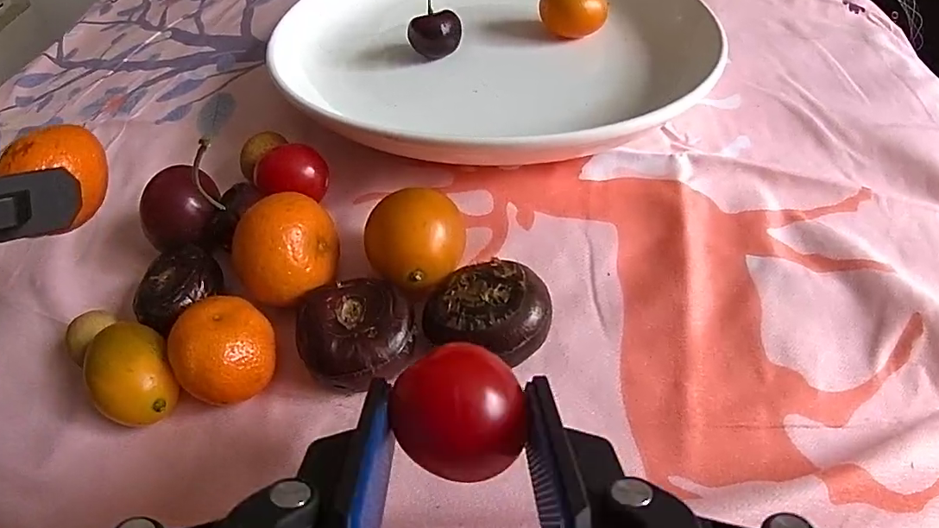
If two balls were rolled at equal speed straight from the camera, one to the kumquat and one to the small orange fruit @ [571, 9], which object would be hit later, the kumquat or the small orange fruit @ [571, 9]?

The small orange fruit

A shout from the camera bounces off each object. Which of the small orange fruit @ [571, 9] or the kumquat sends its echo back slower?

The small orange fruit

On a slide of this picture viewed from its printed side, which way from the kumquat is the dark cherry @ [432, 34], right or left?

Right

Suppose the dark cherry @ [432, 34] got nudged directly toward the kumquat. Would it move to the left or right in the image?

Left

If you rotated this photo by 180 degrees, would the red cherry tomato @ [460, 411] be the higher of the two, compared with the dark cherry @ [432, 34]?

Yes

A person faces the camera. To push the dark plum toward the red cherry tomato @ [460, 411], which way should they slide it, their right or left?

Left

